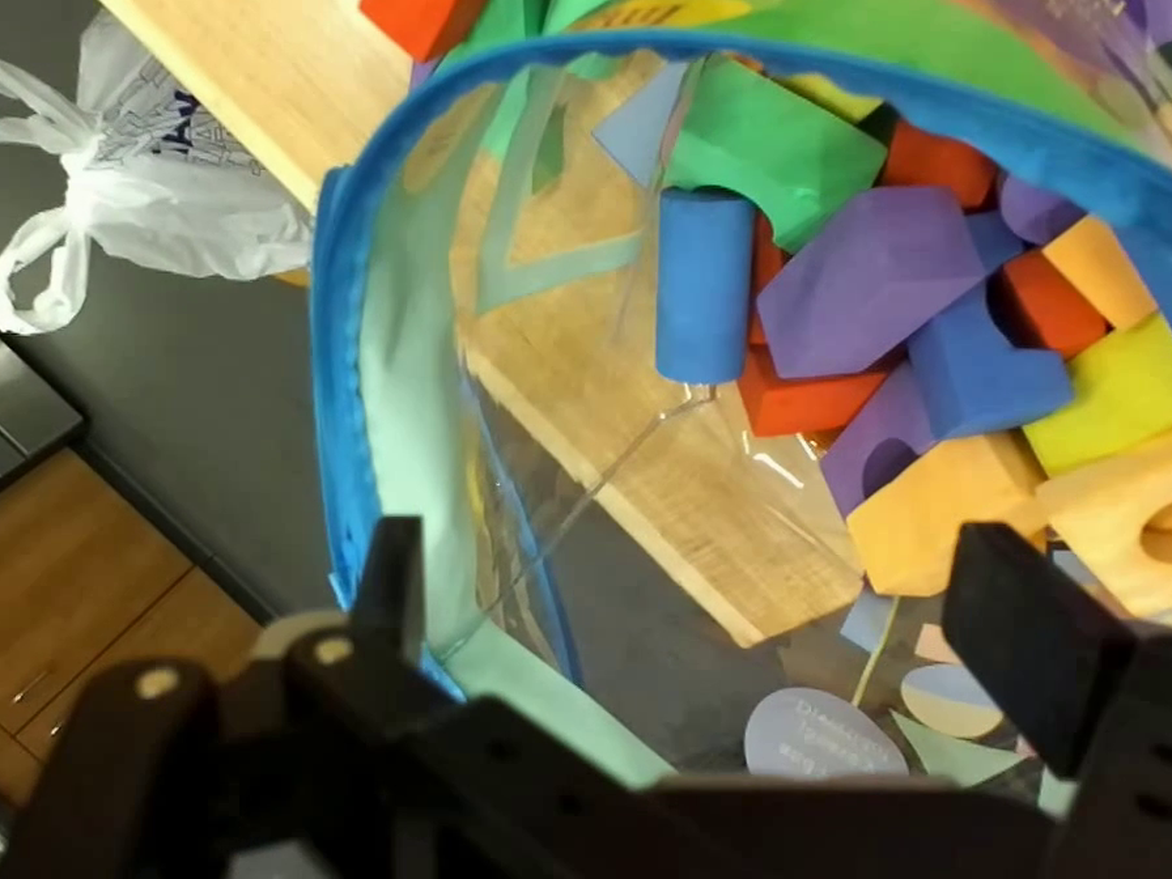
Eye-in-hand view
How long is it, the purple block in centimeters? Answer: 8 cm
